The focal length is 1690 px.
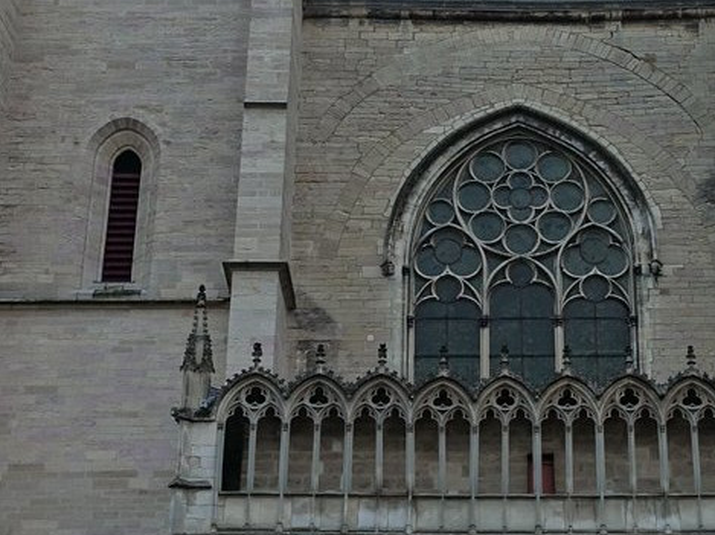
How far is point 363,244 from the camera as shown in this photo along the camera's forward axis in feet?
68.0

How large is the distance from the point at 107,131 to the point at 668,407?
29.0 ft

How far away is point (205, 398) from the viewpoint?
16.3 m

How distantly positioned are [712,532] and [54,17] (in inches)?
455

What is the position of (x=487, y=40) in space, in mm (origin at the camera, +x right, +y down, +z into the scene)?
(1683, -2961, 21854)

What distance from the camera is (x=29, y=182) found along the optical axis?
21.1 meters

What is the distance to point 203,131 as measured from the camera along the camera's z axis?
21.2 metres

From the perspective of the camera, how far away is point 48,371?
19.8 meters

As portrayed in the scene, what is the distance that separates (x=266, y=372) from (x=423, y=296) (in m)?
4.86

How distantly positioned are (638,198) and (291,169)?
4.31 meters

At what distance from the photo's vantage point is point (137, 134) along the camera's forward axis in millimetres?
21523

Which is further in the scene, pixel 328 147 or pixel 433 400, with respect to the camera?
pixel 328 147

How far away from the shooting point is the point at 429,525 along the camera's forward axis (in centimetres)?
1548

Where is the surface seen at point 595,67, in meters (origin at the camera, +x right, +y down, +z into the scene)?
(3.08, -2.58, 21.63)

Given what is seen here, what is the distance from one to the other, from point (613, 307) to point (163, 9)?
23.0ft

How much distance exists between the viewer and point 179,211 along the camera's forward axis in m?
20.8

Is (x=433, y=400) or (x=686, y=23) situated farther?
(x=686, y=23)

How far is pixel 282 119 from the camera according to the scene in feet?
66.0

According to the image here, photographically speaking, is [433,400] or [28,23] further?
[28,23]

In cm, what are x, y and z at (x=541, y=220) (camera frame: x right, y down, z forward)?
(231, -59, 2112)

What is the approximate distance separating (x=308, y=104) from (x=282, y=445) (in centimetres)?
681
